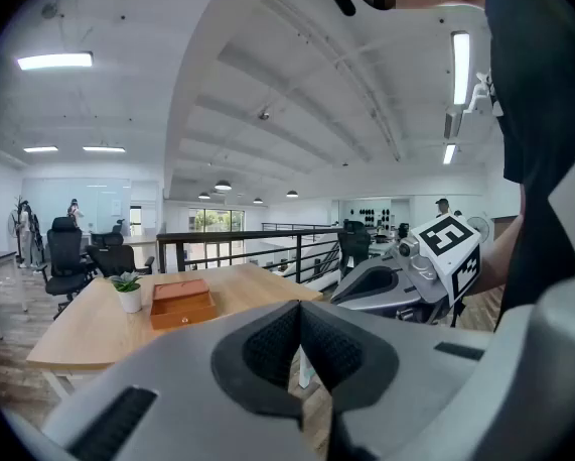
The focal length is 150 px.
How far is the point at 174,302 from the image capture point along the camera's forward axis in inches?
21.09

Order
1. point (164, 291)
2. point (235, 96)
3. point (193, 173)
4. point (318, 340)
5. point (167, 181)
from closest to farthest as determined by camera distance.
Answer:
point (318, 340) < point (164, 291) < point (235, 96) < point (167, 181) < point (193, 173)

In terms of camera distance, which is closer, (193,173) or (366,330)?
(366,330)

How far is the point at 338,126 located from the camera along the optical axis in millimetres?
3352

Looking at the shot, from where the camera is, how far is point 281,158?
17.414 ft

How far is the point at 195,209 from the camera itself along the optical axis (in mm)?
6067

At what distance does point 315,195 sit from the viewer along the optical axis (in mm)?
6039

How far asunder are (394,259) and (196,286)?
768 mm

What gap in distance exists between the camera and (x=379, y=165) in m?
4.761

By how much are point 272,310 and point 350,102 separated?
12.318ft

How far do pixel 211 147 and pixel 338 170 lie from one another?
15.314 ft

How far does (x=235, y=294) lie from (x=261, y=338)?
2.570ft

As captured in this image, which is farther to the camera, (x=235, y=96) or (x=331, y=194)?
(x=331, y=194)

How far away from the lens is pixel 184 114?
1.158 meters

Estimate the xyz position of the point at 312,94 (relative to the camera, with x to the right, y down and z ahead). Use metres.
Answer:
(0.444, -2.683, 2.355)

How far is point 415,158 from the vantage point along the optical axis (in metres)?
3.863

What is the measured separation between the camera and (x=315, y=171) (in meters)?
6.102

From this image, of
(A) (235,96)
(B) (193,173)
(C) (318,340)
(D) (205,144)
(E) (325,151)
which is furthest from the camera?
(B) (193,173)

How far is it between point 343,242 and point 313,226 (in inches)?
143.95

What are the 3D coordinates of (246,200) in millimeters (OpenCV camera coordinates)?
(-1819, -1318, 6528)

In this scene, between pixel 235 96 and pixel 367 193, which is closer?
pixel 235 96

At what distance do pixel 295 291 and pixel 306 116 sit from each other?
149.96 inches

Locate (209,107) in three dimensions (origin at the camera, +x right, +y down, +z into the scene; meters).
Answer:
(-1.765, -2.683, 2.632)
